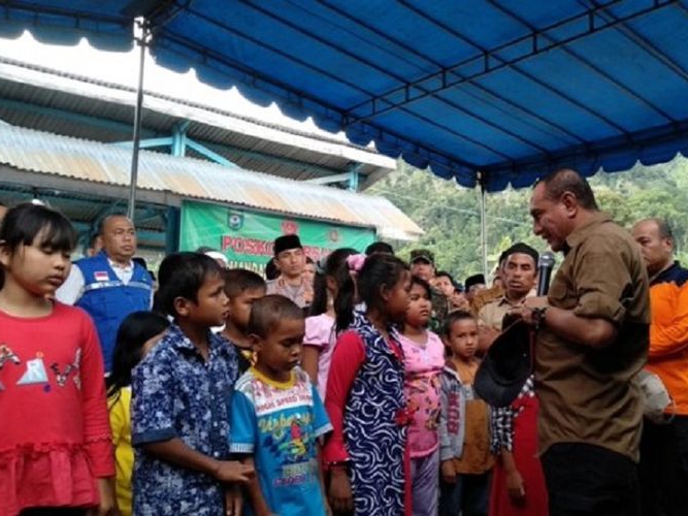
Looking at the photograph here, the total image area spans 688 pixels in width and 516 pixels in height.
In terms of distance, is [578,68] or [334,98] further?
[334,98]

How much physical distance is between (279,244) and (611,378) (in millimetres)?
2717

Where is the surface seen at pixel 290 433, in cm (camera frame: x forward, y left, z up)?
(230, 20, -64)

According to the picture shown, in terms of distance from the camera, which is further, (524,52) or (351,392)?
(524,52)

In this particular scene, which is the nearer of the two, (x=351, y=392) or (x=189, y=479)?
(x=189, y=479)

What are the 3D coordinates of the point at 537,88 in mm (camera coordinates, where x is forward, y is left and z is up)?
(5383, -1637, 1434)

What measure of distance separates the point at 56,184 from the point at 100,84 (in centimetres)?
204

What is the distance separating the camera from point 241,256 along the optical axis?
8.32m

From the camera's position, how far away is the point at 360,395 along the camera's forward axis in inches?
104

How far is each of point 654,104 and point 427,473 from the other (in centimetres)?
399

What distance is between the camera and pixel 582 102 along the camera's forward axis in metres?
5.49

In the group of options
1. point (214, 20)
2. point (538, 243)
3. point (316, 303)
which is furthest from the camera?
point (538, 243)

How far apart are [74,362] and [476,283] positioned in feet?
17.8

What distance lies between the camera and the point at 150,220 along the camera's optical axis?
1010 centimetres

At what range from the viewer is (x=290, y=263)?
4.44 metres

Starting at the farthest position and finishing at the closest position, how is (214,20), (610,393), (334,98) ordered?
1. (334,98)
2. (214,20)
3. (610,393)

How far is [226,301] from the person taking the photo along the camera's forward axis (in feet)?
7.54

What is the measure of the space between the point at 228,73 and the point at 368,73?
3.92 ft

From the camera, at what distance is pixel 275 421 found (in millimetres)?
2282

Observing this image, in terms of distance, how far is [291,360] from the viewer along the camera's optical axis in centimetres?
234

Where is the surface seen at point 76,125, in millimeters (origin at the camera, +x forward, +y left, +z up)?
(8689, 3712, 1842)

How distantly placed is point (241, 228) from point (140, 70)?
3.69 metres

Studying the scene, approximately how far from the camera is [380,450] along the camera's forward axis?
2.61 m
